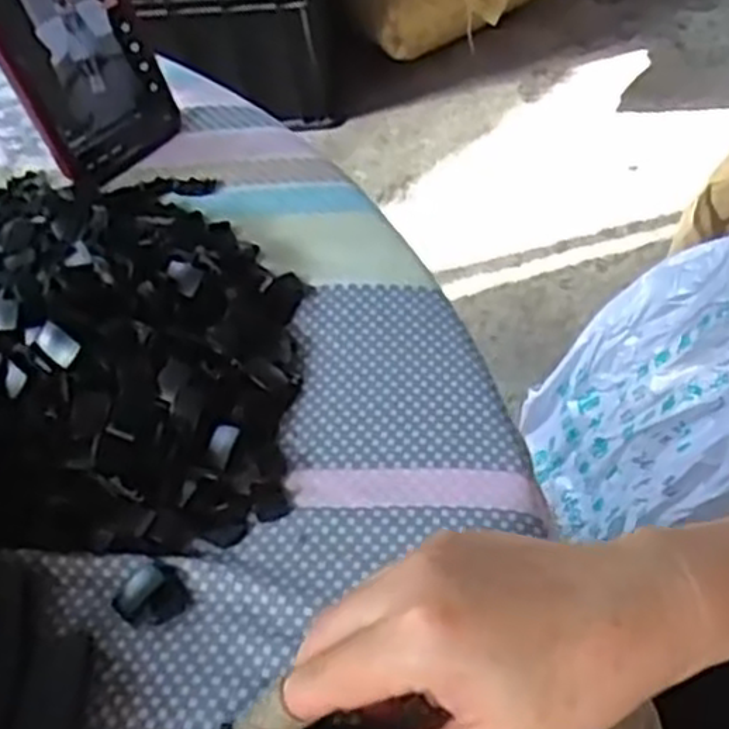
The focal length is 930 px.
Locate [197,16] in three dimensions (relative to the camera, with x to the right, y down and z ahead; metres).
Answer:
(-0.301, -0.657, 1.853)

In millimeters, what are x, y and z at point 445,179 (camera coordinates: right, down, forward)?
(175, -387, 1954)

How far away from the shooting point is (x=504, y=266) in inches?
65.00

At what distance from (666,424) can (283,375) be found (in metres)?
0.74

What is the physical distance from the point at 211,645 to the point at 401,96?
1866 millimetres

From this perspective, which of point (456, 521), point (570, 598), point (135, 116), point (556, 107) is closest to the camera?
point (570, 598)

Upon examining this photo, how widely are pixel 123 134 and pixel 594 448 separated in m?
0.79

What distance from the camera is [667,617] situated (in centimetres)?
26.9

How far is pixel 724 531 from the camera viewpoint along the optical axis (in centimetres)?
30.9

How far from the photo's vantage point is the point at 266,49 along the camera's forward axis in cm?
191.9

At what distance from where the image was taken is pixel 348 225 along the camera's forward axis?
49.9 centimetres

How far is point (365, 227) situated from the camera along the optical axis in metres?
0.50

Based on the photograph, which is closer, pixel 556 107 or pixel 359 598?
pixel 359 598

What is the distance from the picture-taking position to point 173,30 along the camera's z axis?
1.87 m

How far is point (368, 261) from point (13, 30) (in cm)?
21.2

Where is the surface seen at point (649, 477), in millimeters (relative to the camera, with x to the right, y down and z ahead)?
(334, 133, 1054)

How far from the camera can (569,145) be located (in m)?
1.94

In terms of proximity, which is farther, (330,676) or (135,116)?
(135,116)

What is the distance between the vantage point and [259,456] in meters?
0.41

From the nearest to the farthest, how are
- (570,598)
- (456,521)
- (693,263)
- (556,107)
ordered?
(570,598), (456,521), (693,263), (556,107)

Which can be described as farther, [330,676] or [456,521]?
[456,521]

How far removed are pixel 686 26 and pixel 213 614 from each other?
2085 mm

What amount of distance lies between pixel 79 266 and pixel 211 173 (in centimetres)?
13.5
